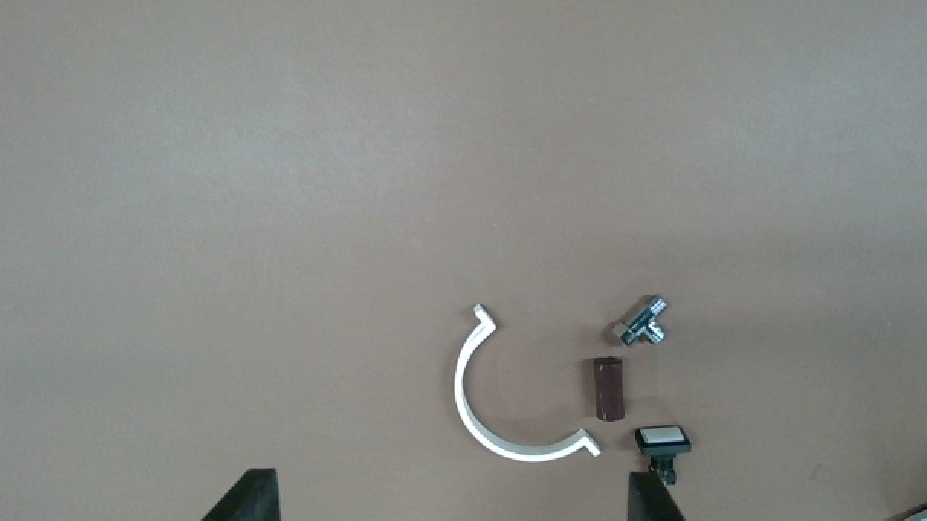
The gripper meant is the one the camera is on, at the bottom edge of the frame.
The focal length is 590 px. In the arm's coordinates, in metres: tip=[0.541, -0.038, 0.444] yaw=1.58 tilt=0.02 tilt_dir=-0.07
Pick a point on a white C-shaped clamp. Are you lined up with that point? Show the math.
White C-shaped clamp: at (463, 398)
Spot straight below the gripper: (481, 293)
Offset right in the picture ≈ -0.021 m
Offset up in the picture ≈ -0.106 m
Picture right, in the arm's axes = (cos(yaw), sin(yaw)) = (cos(1.58), sin(1.58)) = (-0.009, 1.000)
Picture up, in the arm's axes = (-sin(yaw), cos(yaw)) = (-1.000, -0.009)
Move = offset right * picture right + offset up * picture up = -0.021 * (-0.009, 1.000) + (-0.106) * (-1.000, -0.009) = (0.106, -0.020) m
Target = tip + move = (0.541, -0.038) + (0.106, -0.020) = (0.647, -0.058) m
Length of the move = sqrt(0.106^2 + (-0.020)^2) = 0.108 m
Lined up (within 0.02 m)? 0.108 >= 0.02, so no
